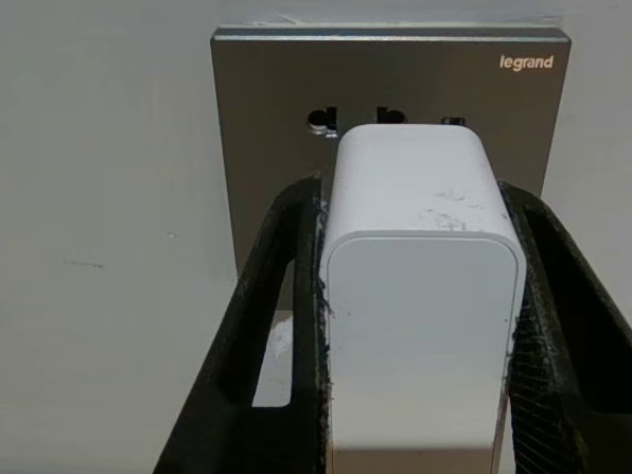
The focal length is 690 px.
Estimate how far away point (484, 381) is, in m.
0.09
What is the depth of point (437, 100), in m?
0.16
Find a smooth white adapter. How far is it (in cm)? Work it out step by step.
Pixel: (421, 258)
Endpoints: (327, 320), (515, 320)
Span in the image = 515 - 327 = 188 px
Actual span ≈ 2.4 cm
Distance from the camera = focal length * actual span / span in the image = 690 * 2.4 / 188 = 8.8 cm
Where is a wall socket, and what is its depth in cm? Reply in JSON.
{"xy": [313, 81], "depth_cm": 15.7}
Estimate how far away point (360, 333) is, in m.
0.09
